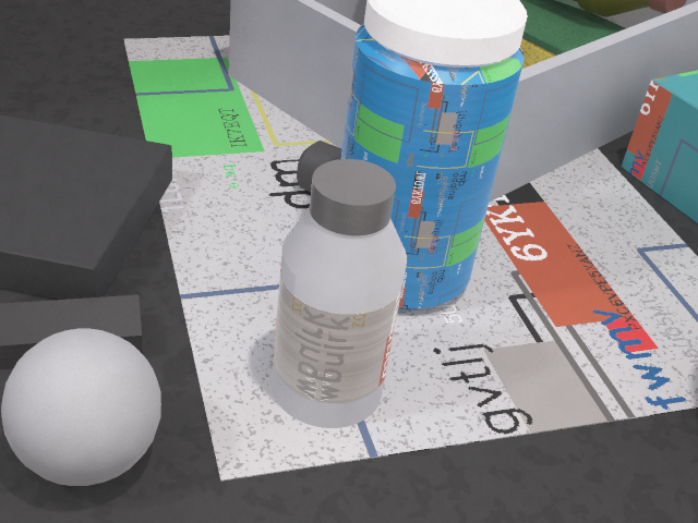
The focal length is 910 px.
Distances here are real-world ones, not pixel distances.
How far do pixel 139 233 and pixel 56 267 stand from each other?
6.2 centimetres

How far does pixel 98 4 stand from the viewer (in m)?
0.672

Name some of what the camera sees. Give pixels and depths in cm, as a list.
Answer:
- ball (81, 406): 30.3 cm
- jar (435, 125): 36.7 cm
- block (38, 320): 38.3 cm
- bottle (338, 298): 32.9 cm

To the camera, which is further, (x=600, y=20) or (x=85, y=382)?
(x=600, y=20)

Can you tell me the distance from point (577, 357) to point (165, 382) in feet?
0.611

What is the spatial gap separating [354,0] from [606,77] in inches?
7.62

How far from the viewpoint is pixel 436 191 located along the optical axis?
0.387m

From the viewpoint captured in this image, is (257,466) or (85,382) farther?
(257,466)

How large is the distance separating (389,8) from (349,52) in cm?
15.2

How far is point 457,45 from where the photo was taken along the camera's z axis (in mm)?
349

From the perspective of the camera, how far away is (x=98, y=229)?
0.421m

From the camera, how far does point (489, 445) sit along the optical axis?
376mm

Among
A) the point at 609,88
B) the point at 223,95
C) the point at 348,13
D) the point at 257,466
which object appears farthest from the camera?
the point at 348,13

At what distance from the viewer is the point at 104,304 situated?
0.396 m

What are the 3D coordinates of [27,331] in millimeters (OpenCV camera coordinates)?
(-135, 30, 378)

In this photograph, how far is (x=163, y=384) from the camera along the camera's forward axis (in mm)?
382

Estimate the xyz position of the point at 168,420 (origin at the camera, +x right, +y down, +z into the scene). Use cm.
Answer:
(-7.3, 6.4, 36.7)

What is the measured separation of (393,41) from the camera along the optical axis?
357 mm
